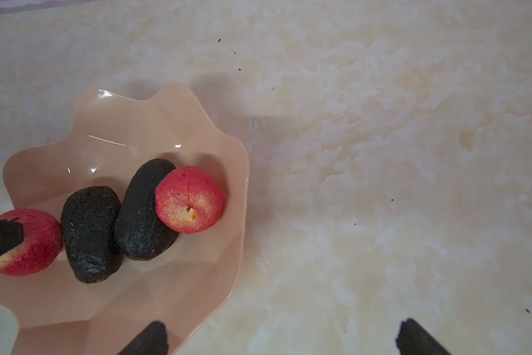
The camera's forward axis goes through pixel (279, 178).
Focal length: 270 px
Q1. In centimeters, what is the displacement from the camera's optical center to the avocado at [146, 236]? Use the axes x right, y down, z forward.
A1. -11.6, 4.4, 23.2

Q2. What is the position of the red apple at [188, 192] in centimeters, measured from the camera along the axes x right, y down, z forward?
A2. -7.3, 0.7, 21.5

